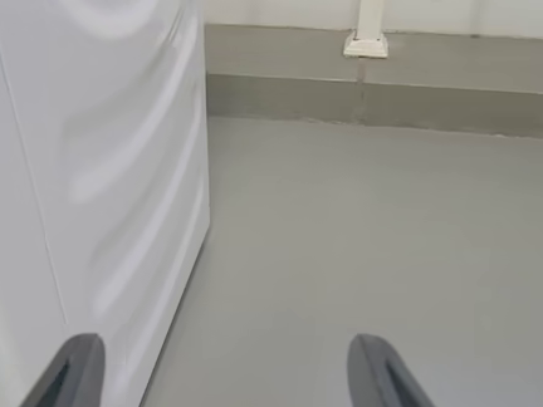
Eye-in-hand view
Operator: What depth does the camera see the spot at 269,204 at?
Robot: Approximately 0.820 m.
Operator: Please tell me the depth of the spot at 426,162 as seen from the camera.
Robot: 0.924 m.
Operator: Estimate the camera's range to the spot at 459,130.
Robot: 1.011 m, roughly.
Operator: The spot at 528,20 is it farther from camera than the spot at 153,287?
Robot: Yes.
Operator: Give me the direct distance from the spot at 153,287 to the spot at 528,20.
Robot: They're about 0.898 m apart.
